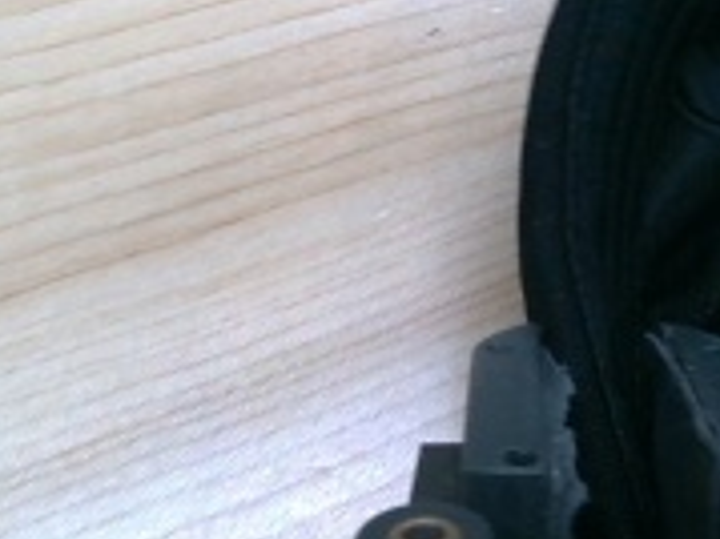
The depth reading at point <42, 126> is 15.6 cm.
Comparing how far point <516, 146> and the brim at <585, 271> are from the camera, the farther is point <516, 146>.
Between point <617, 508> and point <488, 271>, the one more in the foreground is point <617, 508>.
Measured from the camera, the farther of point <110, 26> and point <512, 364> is point <110, 26>.
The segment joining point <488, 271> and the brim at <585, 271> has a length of 4.8 cm.
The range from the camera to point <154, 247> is 14.5 cm.
